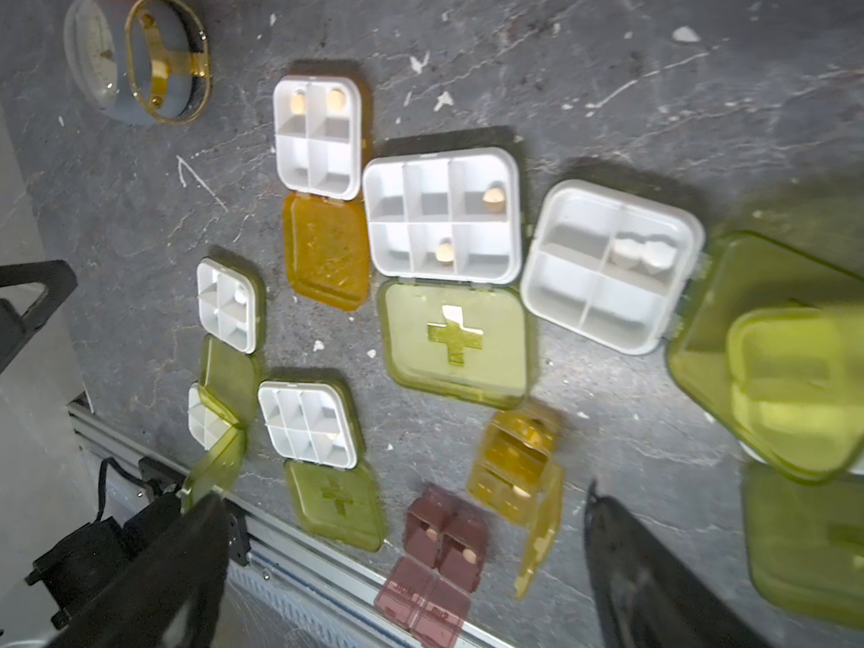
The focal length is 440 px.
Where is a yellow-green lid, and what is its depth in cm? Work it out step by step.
Pixel: (800, 349)
Endpoints: (751, 447), (838, 268)
Size in pixels = √((838 − 751)² + (447 − 268)²) = 199 px
Actual size ≈ 7.7 cm
Distance = focal length × actual size ÷ size in pixels = 440 × 7.7 ÷ 199 = 17.0 cm
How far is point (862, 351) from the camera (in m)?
0.17
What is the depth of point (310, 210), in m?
0.30
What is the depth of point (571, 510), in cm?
26.9
